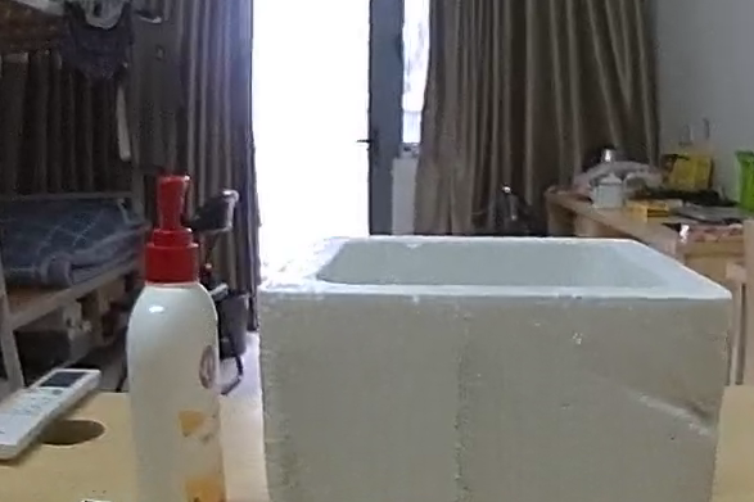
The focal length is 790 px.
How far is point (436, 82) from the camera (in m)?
3.723
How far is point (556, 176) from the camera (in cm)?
379.8
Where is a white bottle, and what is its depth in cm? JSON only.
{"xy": [174, 329], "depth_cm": 36.6}
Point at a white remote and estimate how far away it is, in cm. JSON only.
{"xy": [23, 415], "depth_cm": 53.7}
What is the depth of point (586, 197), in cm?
303.7
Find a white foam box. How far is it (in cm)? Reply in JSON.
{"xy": [487, 421], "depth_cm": 28.9}
